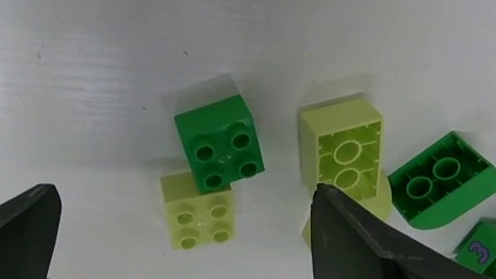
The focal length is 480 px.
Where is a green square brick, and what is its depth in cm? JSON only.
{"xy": [448, 177], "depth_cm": 23.6}
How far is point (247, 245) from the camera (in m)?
0.27
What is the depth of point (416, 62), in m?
0.22
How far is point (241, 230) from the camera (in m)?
0.26
